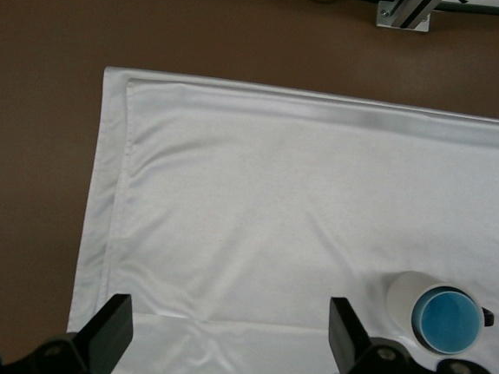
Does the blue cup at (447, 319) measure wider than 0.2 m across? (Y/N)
N
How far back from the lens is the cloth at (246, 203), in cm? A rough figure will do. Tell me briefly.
Measured from the camera, the cloth at (246, 203) is 51 cm away.
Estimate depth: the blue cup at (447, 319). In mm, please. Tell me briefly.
The camera sees the blue cup at (447, 319) at a depth of 442 mm.
